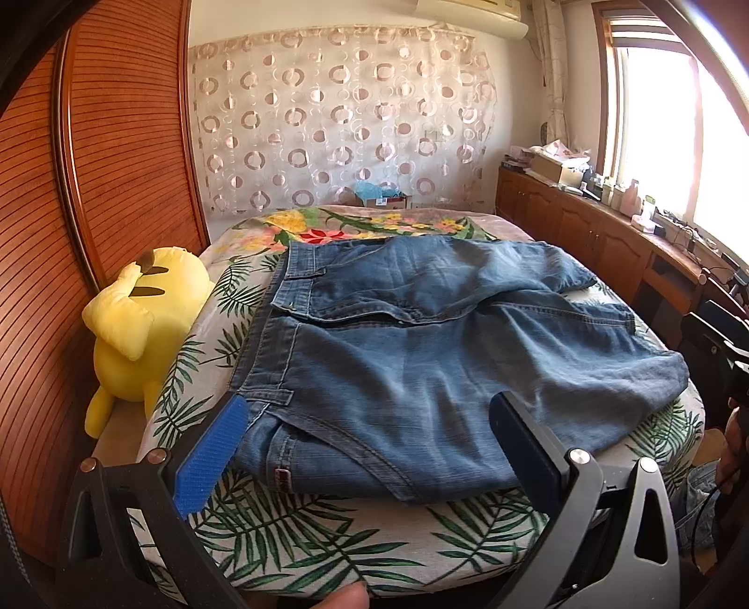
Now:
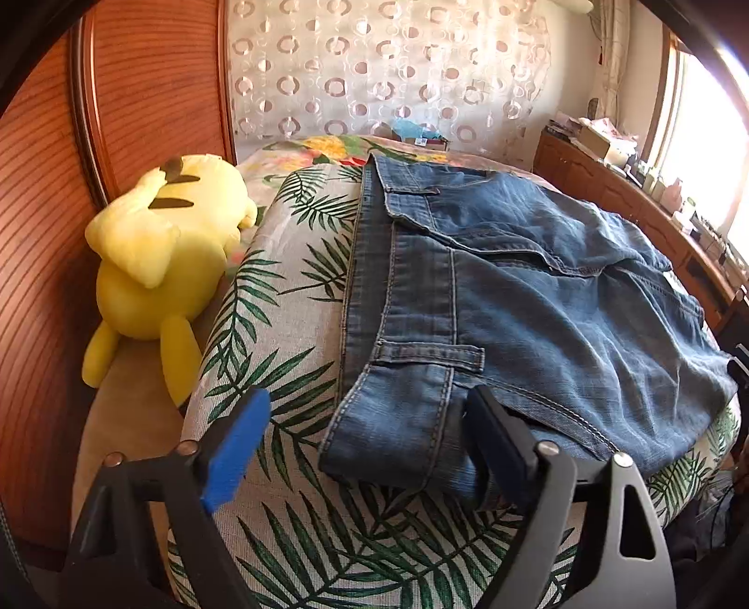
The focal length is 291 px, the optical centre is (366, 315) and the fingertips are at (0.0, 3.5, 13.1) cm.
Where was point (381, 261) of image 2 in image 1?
[259, 337]
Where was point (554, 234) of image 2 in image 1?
[417, 289]
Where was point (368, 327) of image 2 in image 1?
[241, 382]
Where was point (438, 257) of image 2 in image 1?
[287, 332]
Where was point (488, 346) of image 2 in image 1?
[297, 389]
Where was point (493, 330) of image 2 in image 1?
[303, 379]
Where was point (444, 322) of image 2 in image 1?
[277, 375]
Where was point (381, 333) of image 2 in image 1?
[243, 385]
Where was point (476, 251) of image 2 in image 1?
[328, 321]
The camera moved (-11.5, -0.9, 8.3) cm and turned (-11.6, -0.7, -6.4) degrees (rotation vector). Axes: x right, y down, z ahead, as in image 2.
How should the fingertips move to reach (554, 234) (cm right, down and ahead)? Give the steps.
Same point in image 1: (417, 289)
Lens distortion: too large to triangulate
Depth by eye ≈ 24.0 cm
Right of the camera ≈ 19.0 cm
Down from the camera ≈ -8.2 cm
Offset = (right, down, depth) - fingertips = (19.0, -8.2, 24.0) - (0.0, 3.5, 13.1) = (19.0, -11.7, 10.9) cm
Between the fingers? no
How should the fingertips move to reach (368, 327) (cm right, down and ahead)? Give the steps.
Same point in image 1: (241, 382)
Lens distortion: too large to triangulate
Depth by eye ≈ 16.5 cm
Right of the camera = (x - centre x) * depth / focal length = (368 - 366) * 16.5 / 291 = 0.1 cm
Down from the camera = (y - centre y) * depth / focal length = (327 - 315) * 16.5 / 291 = 0.7 cm
Offset = (right, down, depth) - fingertips = (0.1, 0.7, 16.5) - (0.0, 3.5, 13.1) = (0.1, -2.8, 3.4) cm
Between the fingers? no
